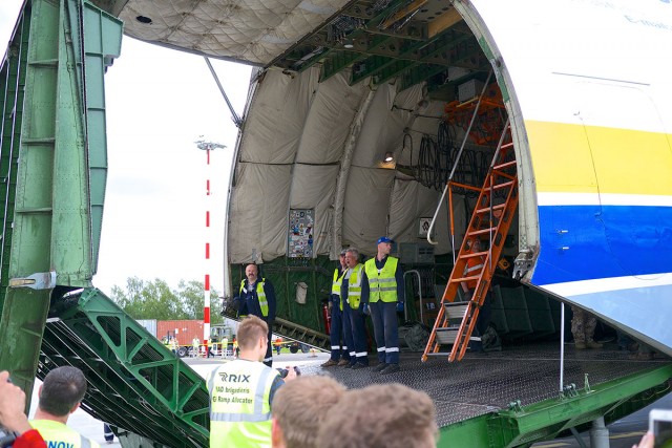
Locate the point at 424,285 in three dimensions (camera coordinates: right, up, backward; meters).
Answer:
(1.37, -0.96, -10.61)

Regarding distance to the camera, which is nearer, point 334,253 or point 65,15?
point 65,15

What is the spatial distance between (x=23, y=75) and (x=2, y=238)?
1249 millimetres

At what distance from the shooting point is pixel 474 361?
7.71 m

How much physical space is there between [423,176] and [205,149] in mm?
17399

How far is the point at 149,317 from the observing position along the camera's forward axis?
73.8 m

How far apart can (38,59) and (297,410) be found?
14.2 ft

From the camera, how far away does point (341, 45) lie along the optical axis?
25.4 ft

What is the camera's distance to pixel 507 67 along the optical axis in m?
5.27

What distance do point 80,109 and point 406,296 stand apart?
6.57 m

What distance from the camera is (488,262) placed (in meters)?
7.54

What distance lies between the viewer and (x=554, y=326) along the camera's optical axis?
1131 centimetres

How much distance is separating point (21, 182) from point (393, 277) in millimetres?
3858

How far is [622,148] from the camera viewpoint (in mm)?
5734

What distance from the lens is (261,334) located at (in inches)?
135

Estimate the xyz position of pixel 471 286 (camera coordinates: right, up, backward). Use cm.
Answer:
(166, -77, -838)

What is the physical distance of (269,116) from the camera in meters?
8.71

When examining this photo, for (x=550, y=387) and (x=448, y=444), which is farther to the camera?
(x=550, y=387)

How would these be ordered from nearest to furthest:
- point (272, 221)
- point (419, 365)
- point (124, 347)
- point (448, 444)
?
point (448, 444)
point (124, 347)
point (419, 365)
point (272, 221)

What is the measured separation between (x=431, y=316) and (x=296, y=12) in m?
5.36

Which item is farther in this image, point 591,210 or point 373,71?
point 373,71

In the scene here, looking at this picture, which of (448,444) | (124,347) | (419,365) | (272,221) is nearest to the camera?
(448,444)

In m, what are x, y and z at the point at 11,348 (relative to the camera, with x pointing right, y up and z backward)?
(-2.20, -0.85, -4.65)
